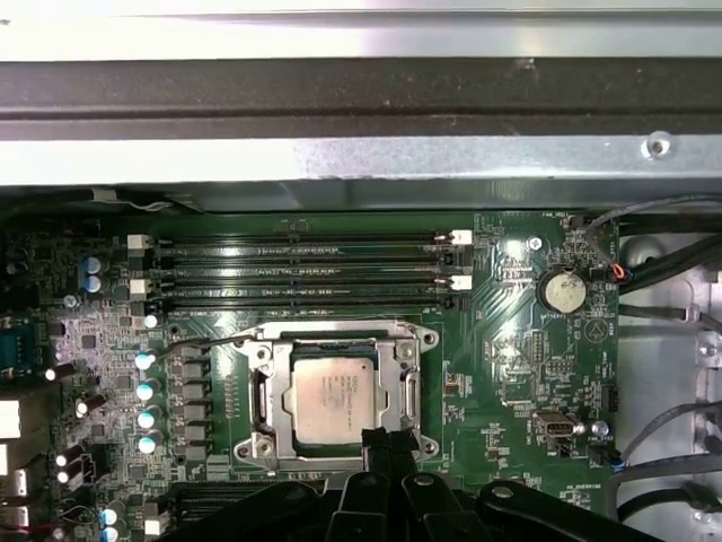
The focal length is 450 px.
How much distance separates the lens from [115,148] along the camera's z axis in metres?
0.070

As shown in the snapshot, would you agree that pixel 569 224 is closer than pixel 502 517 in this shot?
No

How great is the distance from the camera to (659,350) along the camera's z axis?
0.796 feet

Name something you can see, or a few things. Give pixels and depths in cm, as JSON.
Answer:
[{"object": "cpu cover", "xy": [267, 396], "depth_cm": 21.7}, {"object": "coin battery", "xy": [562, 291], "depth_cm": 21.8}, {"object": "thin metal rod", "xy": [209, 342], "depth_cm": 21.5}]

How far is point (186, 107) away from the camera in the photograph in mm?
68

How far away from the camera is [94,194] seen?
17.2cm

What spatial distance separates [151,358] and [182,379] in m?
0.018

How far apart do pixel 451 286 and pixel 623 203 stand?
0.282 ft

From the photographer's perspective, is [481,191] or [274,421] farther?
[274,421]

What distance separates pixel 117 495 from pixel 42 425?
0.170 ft

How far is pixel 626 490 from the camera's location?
0.797ft

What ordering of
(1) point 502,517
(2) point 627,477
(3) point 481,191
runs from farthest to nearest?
(2) point 627,477 → (3) point 481,191 → (1) point 502,517

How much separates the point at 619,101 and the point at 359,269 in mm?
158

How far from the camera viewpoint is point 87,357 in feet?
0.728

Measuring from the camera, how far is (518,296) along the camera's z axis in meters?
0.224

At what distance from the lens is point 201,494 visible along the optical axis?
0.735 feet

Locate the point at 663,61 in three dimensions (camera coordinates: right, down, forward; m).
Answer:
(0.047, -0.034, 0.069)

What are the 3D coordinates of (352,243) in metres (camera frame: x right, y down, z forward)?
(-0.004, -0.017, 0.219)
